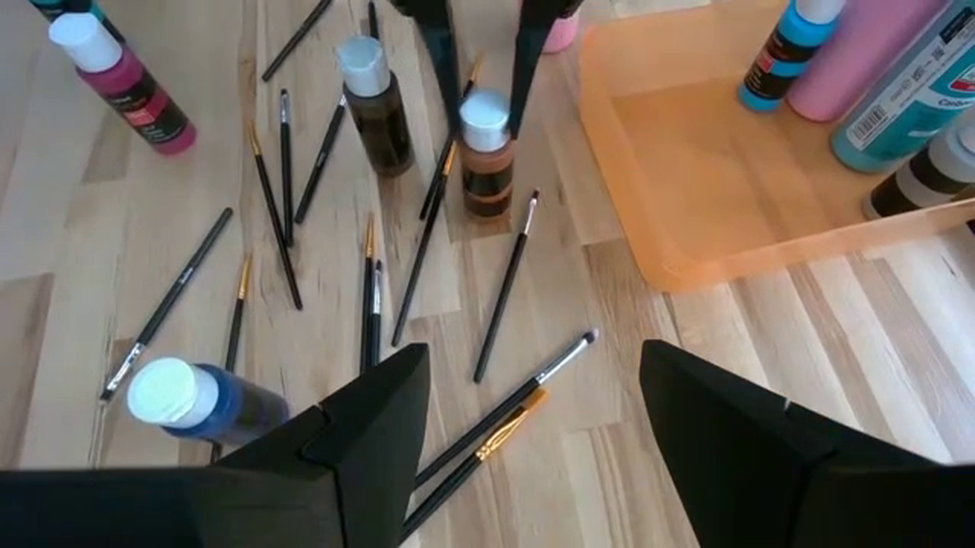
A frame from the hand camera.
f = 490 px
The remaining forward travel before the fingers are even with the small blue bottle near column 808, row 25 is 25.9 cm.
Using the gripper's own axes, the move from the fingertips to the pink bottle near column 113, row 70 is 24.9 cm to the left, 6.8 cm up and 23.1 cm forward.
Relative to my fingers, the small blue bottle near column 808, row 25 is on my right.
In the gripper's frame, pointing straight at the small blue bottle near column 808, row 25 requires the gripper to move up.
